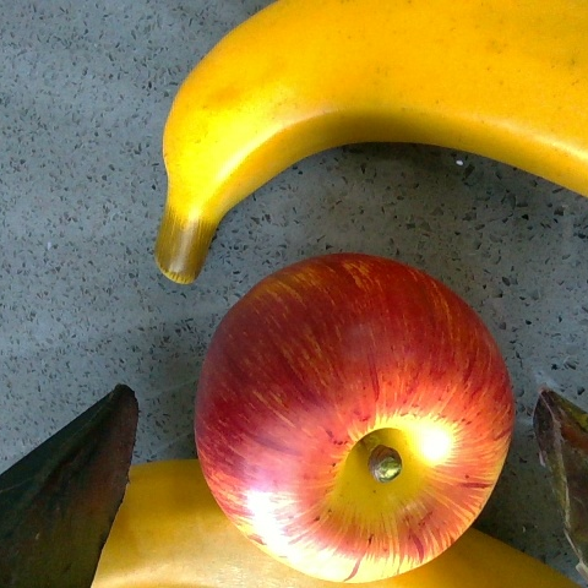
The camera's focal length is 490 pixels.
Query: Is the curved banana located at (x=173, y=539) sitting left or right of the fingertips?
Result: To bring the tool in line with the curved banana located at (x=173, y=539), nudge it left.
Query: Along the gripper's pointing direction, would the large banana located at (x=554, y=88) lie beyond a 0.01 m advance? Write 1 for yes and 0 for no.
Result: 1
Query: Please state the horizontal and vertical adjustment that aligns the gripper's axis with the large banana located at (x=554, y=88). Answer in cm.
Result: The in-plane displacement from the gripper axis to the large banana located at (x=554, y=88) amounts to 4.6 cm right and 5.7 cm up.
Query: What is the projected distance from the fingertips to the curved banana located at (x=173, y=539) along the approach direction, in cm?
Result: The forward distance from the fingertips along the approach axis to the curved banana located at (x=173, y=539) is 1.4 cm.
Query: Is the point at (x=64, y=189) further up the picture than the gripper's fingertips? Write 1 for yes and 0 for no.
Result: 1.
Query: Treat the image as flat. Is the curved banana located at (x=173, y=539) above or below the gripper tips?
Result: The curved banana located at (x=173, y=539) appears below the gripper tips in the image.
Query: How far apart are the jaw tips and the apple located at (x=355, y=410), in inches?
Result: The straight-line distance between the gripper tips and the apple located at (x=355, y=410) is 0.5 in.
